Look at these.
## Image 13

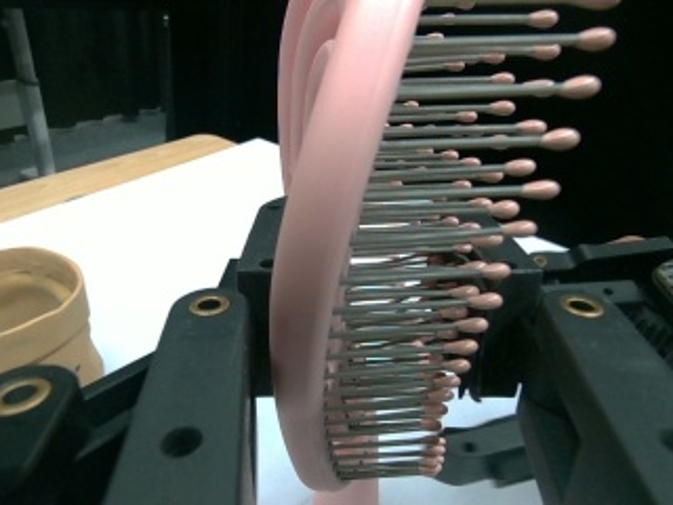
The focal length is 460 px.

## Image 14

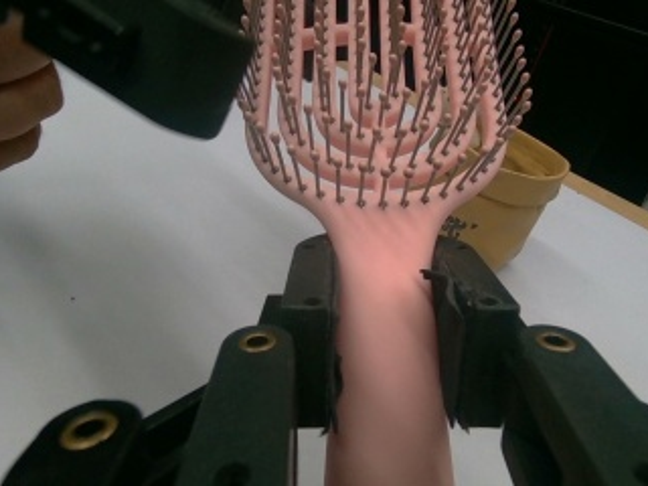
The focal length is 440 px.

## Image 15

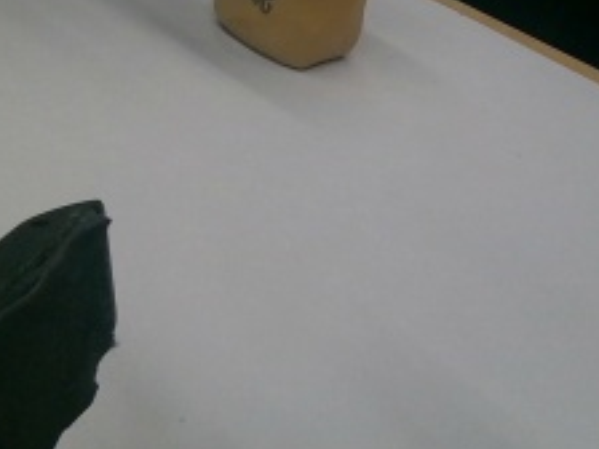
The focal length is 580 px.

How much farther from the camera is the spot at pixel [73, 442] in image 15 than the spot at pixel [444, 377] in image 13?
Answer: 5.1 cm
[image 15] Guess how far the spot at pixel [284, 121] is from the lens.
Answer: ~26.8 cm
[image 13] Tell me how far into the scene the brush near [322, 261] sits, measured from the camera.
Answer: ~6.5 cm
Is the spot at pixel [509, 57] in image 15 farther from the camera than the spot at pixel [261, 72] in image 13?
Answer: nope
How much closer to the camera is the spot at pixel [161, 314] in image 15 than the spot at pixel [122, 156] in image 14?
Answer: 13.6 cm
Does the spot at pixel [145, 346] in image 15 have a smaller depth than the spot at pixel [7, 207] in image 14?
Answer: yep
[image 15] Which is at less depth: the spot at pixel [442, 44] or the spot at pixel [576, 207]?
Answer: the spot at pixel [576, 207]
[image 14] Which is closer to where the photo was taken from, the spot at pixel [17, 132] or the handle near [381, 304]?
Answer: the handle near [381, 304]
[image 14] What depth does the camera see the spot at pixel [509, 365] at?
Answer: ~6.9 cm
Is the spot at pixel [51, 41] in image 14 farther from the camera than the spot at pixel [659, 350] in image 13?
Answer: nope
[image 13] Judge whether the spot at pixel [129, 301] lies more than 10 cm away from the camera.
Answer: yep
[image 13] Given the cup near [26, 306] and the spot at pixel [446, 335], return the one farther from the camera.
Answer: the cup near [26, 306]
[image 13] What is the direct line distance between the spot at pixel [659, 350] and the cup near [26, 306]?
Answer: ~28.4 cm
